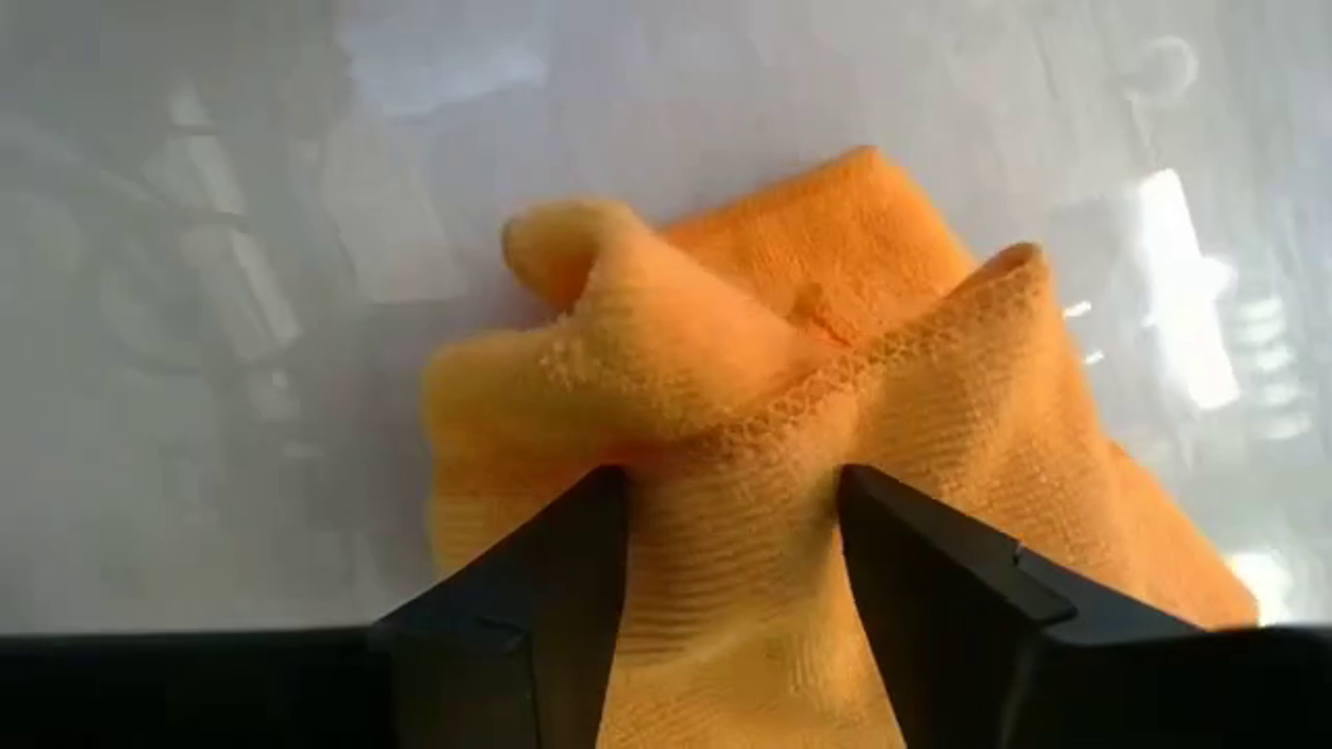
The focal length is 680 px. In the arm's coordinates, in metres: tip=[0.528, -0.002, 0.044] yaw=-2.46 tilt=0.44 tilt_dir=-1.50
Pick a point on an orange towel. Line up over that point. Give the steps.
Orange towel: at (787, 340)
Where the gripper would land: (743, 492)
Gap right in the image: about 0.005 m
Gap up in the image: about 0.024 m
Image right, in the arm's axes = (cos(yaw), sin(yaw)) = (cos(-2.46), sin(-2.46)) = (-0.777, -0.630)
Image up, in the arm's axes = (-sin(yaw), cos(yaw)) = (0.630, -0.777)
Move = gap right * image right + gap up * image up = 0.005 * (-0.777, -0.630) + 0.024 * (0.630, -0.777) = (0.011, -0.022) m
Goal = tip + move = (0.528, -0.002) + (0.011, -0.022) = (0.539, -0.024) m
Distance to move = sqrt(0.011^2 + (-0.022)^2) = 0.025 m
Already lined up (within 0.02 m)? 0.025 >= 0.02, so no
